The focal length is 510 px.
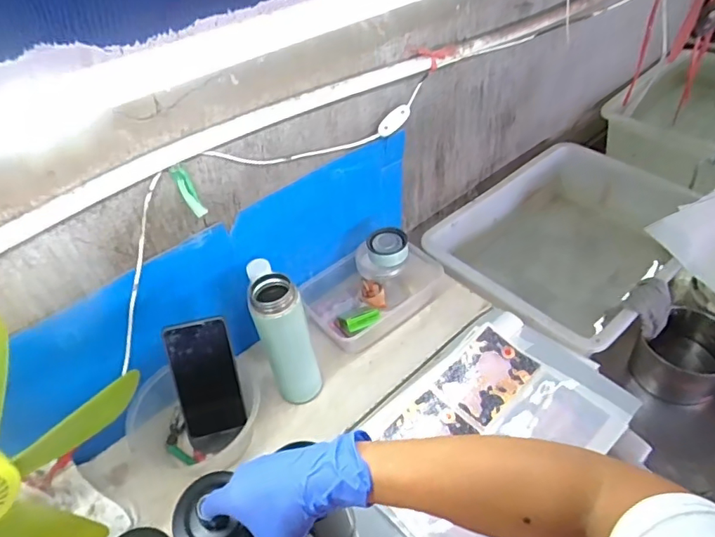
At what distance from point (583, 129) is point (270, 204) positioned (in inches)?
44.75

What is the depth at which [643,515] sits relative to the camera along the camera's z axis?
0.274 m

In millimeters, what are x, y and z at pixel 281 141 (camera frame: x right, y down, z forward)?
(-97, -163, 659)

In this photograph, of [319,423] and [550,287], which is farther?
[550,287]

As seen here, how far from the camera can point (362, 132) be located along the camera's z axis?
0.750 m

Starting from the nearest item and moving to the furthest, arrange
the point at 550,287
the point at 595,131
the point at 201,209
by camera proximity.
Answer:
the point at 201,209, the point at 550,287, the point at 595,131

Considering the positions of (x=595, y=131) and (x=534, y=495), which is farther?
(x=595, y=131)

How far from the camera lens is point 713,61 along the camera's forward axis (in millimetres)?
1229

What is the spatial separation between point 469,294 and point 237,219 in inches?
16.16

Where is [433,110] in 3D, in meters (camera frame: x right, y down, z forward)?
(0.128, -0.266, 0.861)

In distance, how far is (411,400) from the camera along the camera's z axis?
28.41 inches

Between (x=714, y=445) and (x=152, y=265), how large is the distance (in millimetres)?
888

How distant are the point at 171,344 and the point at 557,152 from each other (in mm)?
1041

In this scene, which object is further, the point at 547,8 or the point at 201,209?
the point at 547,8

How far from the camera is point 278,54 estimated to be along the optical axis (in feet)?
2.032

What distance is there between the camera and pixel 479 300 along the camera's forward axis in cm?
85.3

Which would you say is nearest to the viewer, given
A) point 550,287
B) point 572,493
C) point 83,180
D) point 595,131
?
point 572,493

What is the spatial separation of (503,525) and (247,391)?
1.392 feet

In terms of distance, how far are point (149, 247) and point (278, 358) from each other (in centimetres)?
21.5

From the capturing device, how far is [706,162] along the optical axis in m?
1.182

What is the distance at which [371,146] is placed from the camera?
2.546 ft

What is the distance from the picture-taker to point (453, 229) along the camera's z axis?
0.989 meters

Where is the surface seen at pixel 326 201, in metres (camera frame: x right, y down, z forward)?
(-0.047, -0.102, 0.780)
